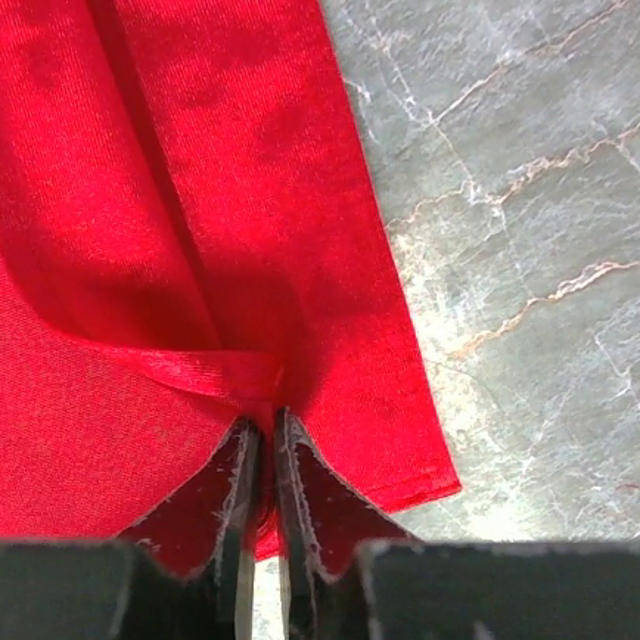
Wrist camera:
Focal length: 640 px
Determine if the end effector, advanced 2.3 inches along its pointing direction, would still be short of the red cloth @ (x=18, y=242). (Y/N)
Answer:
N
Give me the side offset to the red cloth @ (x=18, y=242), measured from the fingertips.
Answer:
6 centimetres to the left
